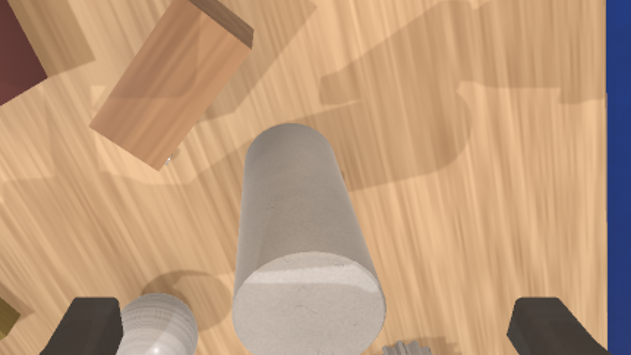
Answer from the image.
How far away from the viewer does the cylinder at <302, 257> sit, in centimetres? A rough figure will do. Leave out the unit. 11
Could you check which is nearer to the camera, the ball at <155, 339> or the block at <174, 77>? block
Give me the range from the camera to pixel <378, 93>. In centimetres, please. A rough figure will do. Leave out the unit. 18
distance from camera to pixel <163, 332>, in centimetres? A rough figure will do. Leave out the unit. 19
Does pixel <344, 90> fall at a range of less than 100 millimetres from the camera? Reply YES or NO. NO
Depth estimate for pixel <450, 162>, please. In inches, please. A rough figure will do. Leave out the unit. 8
